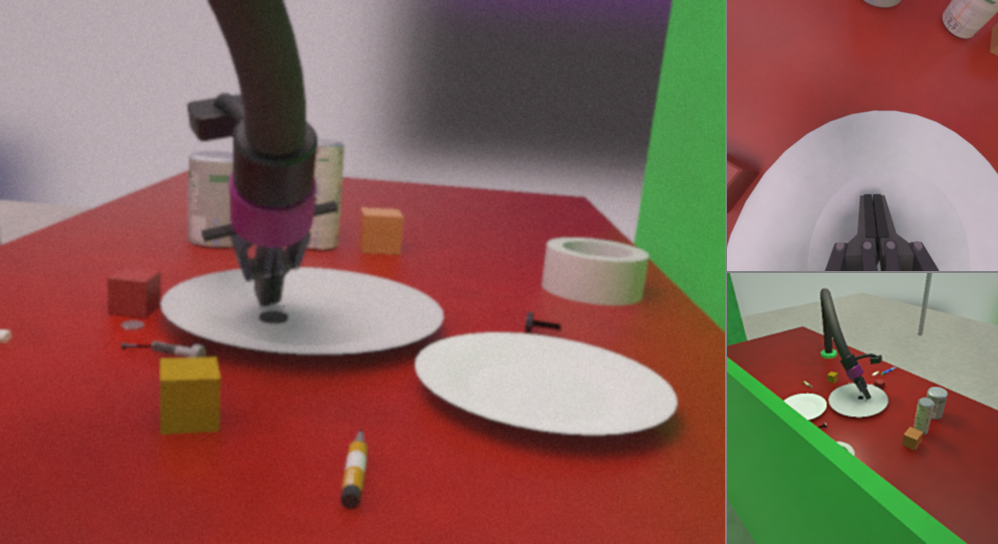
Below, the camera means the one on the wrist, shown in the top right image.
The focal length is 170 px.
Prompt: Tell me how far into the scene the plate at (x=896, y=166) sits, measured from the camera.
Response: 16.7 cm.

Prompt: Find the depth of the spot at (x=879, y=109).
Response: 18.4 cm.

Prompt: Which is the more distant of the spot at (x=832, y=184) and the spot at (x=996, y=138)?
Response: The spot at (x=996, y=138).

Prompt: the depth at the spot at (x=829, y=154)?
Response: 14.8 cm.

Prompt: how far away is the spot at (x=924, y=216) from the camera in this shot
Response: 16.0 cm.

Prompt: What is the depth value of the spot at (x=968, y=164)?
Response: 17.3 cm.

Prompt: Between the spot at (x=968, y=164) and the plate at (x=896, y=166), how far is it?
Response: 7.2 cm.

